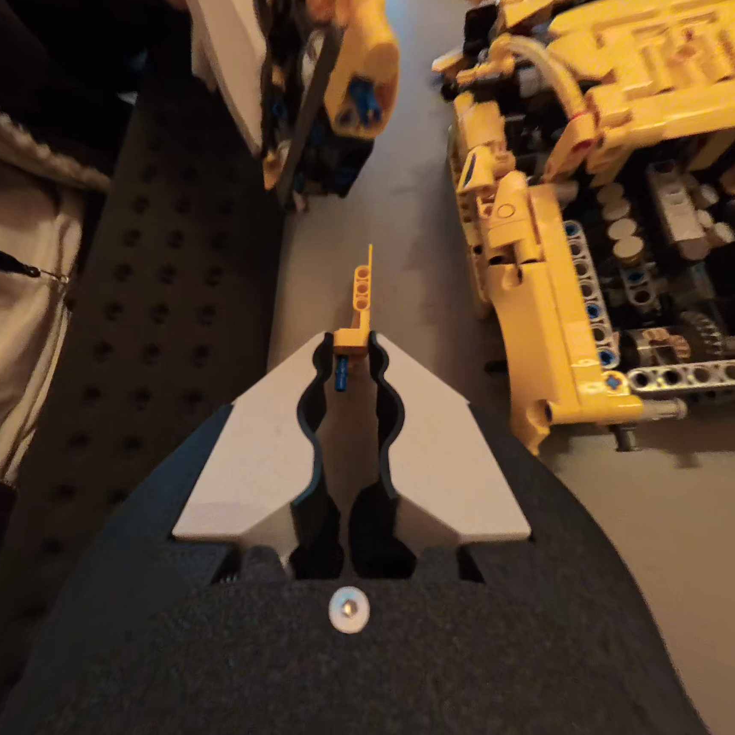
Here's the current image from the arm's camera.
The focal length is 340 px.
lens-to-small yellow bracket at (360, 300) distance = 15.1 cm.
relative depth the point at (491, 128) wrt the point at (311, 344) = 2.7 cm.
the point at (392, 519) distance from viewpoint = 7.3 cm.
depth to the point at (150, 173) = 19.1 cm.
lens-to-point at (174, 11) distance = 22.0 cm.
